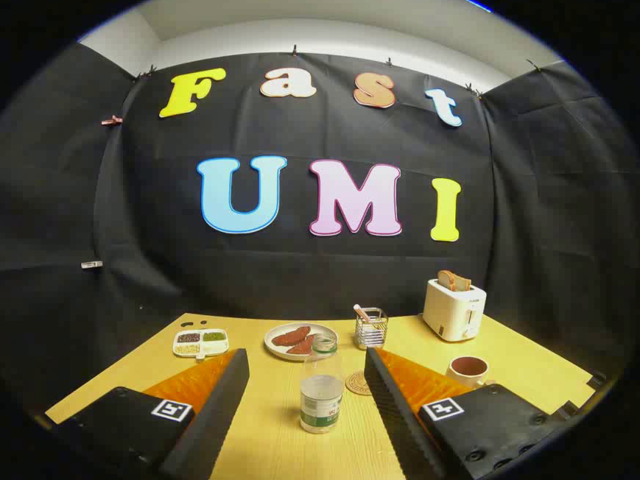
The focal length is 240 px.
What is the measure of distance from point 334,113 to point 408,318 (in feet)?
3.180

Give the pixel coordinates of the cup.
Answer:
(469, 369)

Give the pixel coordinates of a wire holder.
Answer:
[371,329]

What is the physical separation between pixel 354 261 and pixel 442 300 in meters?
0.349

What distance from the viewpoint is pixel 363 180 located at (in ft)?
2.888

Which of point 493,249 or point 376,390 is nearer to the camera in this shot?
point 376,390

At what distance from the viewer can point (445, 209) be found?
3.180 feet

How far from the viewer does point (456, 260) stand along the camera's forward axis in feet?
3.207

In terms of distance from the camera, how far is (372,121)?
90.9 centimetres

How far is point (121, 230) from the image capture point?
2.239 feet

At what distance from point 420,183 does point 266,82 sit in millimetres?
844

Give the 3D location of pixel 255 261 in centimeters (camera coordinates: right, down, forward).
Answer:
(-21.9, 8.3, 79.1)

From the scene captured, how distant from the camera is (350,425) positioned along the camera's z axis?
27.4cm

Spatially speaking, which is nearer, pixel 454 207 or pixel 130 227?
pixel 130 227

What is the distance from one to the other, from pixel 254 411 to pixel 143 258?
738mm

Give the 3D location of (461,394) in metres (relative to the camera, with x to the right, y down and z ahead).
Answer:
(0.057, 0.069, 0.063)

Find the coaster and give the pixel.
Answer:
[359, 383]

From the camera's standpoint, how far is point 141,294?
699 mm

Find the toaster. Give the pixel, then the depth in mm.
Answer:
(454, 309), 567 mm

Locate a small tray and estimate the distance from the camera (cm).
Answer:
(200,342), 51.7 cm

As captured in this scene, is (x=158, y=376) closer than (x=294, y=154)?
Yes

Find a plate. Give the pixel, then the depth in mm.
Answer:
(300, 340), 605 mm

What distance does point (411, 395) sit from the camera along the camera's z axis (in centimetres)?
7.9
